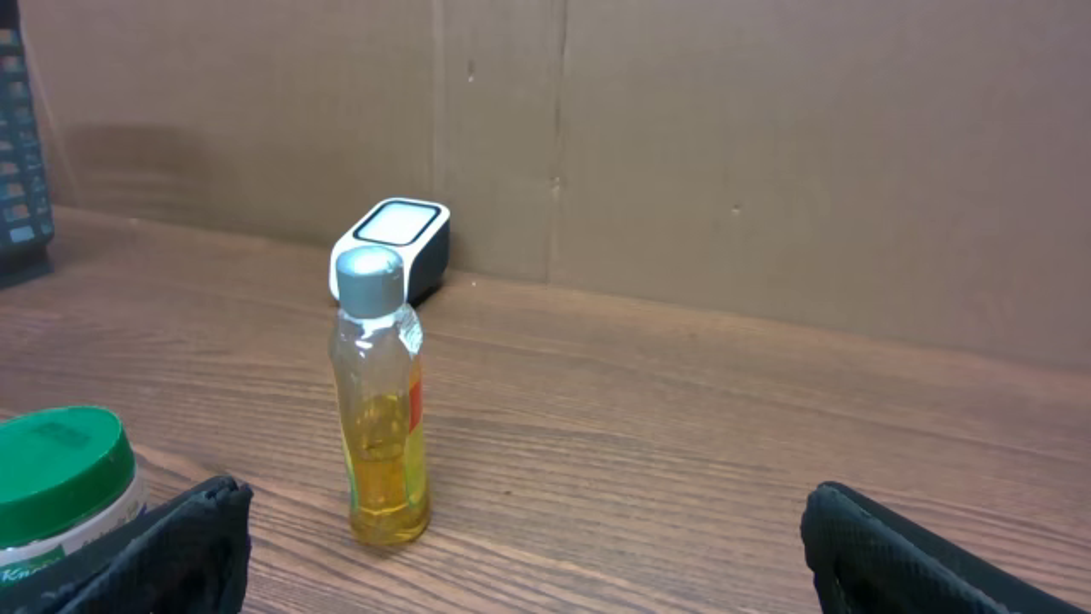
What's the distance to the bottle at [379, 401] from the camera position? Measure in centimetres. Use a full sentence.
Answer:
From where the picture was taken, the bottle at [379, 401] is about 27.2 centimetres away.
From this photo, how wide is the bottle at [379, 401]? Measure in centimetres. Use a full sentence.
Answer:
The breadth of the bottle at [379, 401] is about 4.1 centimetres.
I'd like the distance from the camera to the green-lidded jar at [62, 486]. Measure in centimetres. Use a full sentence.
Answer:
The range from the camera to the green-lidded jar at [62, 486] is 22.6 centimetres.
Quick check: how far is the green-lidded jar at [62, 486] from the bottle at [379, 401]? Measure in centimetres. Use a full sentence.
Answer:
The green-lidded jar at [62, 486] and the bottle at [379, 401] are 13.0 centimetres apart.
